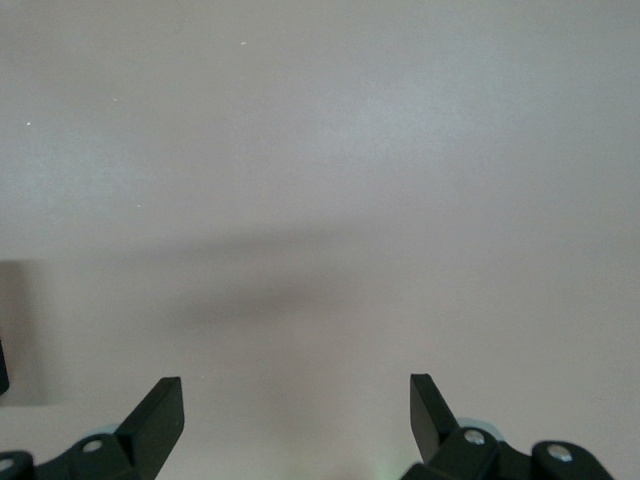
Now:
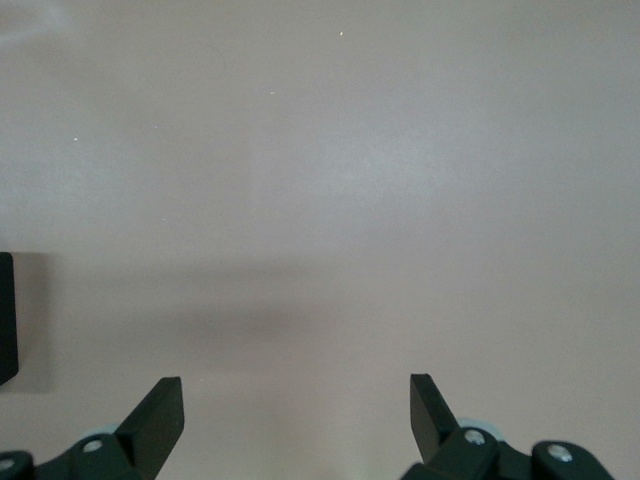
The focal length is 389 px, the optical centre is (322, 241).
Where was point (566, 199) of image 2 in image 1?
[611, 136]
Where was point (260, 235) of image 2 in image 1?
[248, 213]
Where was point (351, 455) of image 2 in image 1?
[374, 446]
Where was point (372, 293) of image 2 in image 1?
[383, 268]
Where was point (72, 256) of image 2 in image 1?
[47, 256]
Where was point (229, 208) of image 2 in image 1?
[210, 186]
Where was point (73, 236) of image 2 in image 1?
[44, 234]
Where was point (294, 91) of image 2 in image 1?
[269, 38]
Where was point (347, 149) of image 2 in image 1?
[339, 102]
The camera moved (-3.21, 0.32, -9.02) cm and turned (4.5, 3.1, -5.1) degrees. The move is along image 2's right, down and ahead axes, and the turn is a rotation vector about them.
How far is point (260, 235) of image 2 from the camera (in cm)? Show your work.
Same point in image 1: (248, 213)
Lens distortion: small
With the camera's turn undone = (248, 213) rotated by (-4.5, -3.1, 5.1) degrees = (228, 236)
Shift in x = 228 - 260 = -32 px
Pixels from centre = 228 - 322 = -94 px
Depth = (focal length * move right - pixels from centre * move ahead) / shift = (389 * (-3.21) - (-94) * (-9.02)) / (-32) = (-1248.69 - 847.88) / (-32) = -2096.57 / (-32) = 65.5 cm
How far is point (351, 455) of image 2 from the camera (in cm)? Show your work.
Same point in image 1: (374, 446)
Lens distortion: small
With the camera's turn undone = (374, 446) rotated by (-4.5, -3.1, 5.1) degrees = (334, 489)
Shift in y = 489 - 455 = 34 px
Pixels from centre = 489 - 241 = 248 px
Depth = (focal length * move down - pixels from centre * move ahead) / shift = (389 * 0.32 - 248 * (-9.02)) / 34 = (124.48 - (-2236.96)) / 34 = 2361.44 / 34 = 69.5 cm
